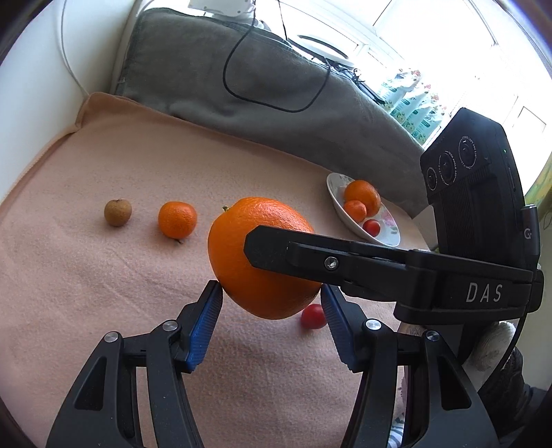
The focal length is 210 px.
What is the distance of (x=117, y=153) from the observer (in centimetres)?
20.6

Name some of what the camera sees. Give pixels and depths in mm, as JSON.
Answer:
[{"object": "cherry tomato", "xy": [313, 316], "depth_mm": 172}, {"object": "grey cushion", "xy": [241, 69], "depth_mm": 250}, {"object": "floral bowl", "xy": [386, 237], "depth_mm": 350}, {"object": "brown longan", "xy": [117, 212], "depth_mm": 148}, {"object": "large orange", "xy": [241, 284], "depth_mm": 101}, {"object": "mandarin", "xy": [177, 219], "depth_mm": 169}]

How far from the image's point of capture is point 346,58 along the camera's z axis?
1.688ft

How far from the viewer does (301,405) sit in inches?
4.91

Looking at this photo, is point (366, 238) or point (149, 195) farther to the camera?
point (366, 238)

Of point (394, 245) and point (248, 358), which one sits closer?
point (248, 358)

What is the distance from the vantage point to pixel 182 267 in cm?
16.7

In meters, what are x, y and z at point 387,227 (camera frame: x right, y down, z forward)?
(0.228, -0.003, 0.375)

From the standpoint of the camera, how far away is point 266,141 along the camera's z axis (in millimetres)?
347

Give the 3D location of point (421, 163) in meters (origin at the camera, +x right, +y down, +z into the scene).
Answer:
(0.123, -0.054, 0.138)

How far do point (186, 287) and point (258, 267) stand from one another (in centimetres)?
9.8

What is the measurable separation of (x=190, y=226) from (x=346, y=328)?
15.1cm

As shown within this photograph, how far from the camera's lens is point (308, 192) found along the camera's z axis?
0.348 metres

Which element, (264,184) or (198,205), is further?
(264,184)

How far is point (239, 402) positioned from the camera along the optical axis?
112mm

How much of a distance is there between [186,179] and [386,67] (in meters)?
0.680

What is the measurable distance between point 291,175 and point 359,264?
0.308m

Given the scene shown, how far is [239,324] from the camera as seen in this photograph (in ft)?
0.515
